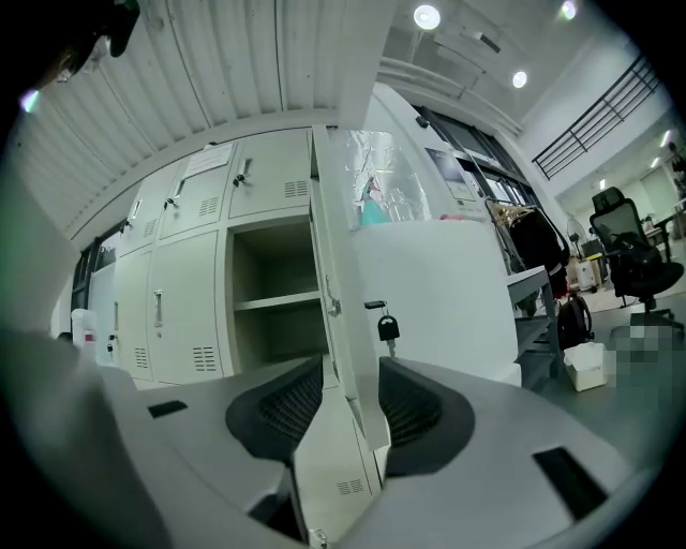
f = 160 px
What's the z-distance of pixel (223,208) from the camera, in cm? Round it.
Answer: 42
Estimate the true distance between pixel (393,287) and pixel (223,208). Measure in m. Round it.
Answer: 0.55
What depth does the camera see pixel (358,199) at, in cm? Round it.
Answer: 57
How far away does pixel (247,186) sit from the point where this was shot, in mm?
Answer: 451
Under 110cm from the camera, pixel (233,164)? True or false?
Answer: true
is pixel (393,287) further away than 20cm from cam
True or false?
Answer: true
